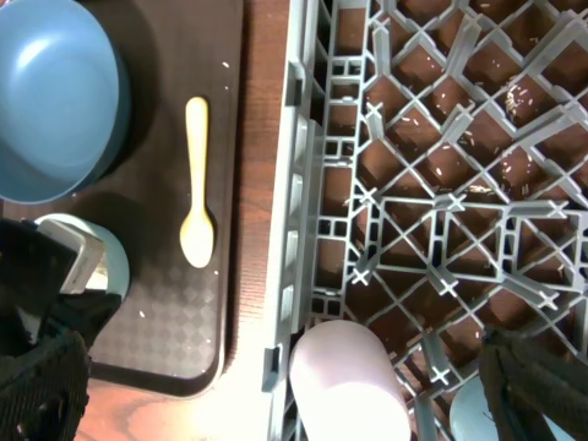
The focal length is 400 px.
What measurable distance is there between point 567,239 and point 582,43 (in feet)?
0.462

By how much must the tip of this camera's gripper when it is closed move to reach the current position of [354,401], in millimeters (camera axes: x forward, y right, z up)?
(123, 37, -64)

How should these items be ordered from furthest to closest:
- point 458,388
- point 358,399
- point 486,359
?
1. point 458,388
2. point 358,399
3. point 486,359

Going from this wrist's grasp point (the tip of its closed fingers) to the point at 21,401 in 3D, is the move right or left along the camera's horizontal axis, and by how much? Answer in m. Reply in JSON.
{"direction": "left", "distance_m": 0.045}

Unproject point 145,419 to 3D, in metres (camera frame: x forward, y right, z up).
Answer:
(0.397, -0.152, -0.203)

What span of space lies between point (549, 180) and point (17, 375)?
13.31 inches

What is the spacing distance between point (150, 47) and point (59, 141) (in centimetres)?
14.2

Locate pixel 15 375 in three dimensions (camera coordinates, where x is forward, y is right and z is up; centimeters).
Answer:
(6.9, -5.1, -2.8)

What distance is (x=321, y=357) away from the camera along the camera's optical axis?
0.830 feet

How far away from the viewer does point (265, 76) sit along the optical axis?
0.363 m

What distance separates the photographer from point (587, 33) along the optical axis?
28.5cm

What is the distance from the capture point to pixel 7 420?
0.220 ft

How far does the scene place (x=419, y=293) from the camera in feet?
1.079

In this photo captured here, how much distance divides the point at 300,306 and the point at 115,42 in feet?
1.073

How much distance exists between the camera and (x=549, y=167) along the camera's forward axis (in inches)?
11.73

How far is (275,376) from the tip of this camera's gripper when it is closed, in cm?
19.3

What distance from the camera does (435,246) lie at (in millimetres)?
321

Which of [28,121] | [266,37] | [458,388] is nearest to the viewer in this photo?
[458,388]

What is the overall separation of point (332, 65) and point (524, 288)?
22.4 cm

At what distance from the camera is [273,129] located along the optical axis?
0.362 meters

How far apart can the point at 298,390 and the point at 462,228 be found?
0.566 ft

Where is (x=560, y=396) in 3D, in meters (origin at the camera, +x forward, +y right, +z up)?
(0.072, 0.047, -0.031)

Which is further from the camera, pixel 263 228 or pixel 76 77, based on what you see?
pixel 76 77

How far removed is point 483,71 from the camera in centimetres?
31.5

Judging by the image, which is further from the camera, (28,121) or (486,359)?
(28,121)

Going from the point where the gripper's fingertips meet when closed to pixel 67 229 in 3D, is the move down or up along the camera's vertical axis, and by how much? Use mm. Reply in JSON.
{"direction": "up", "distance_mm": 28}

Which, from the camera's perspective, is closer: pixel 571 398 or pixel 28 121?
pixel 571 398
